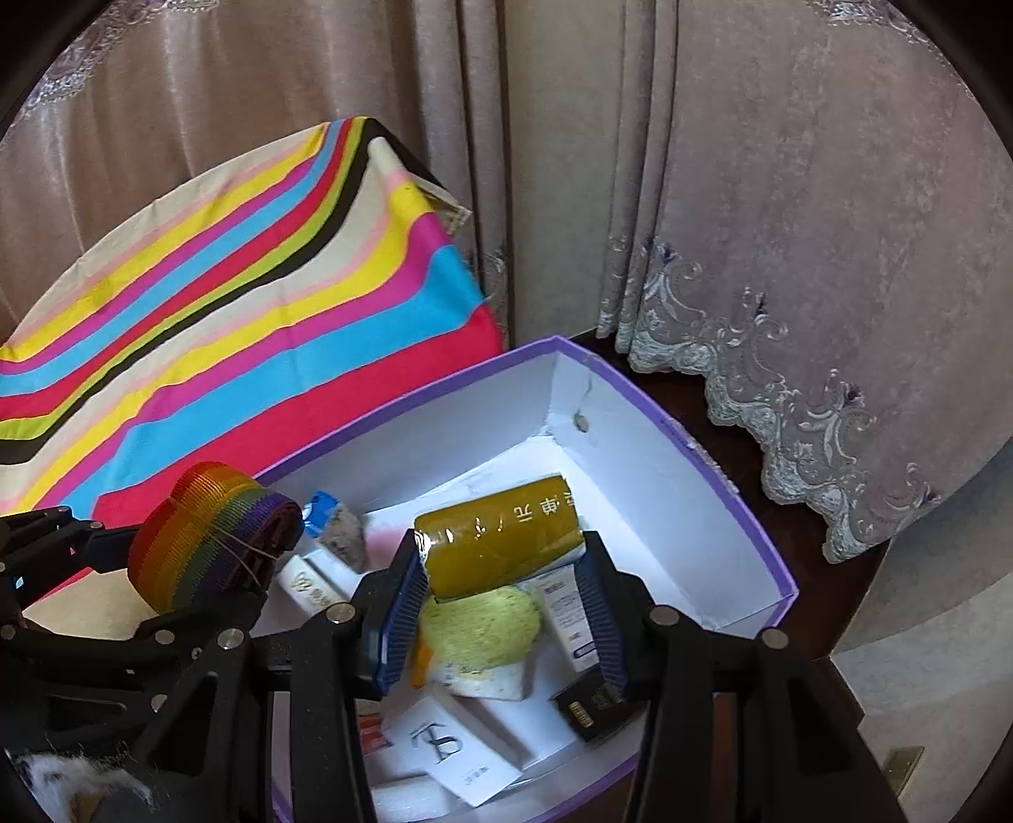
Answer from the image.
Suppose a laser rangefinder on the camera measures both. Which reflection returns sooner, the mustard-yellow packet at 499,535 or the pale green fuzzy ball?
=> the mustard-yellow packet
When painting this scene from back to front, would the mustard-yellow packet at 499,535 be painted before the pale green fuzzy ball?
=> no
To centre the box at 696,456 by extending the frame, which side should I extend, right or left?
=> right
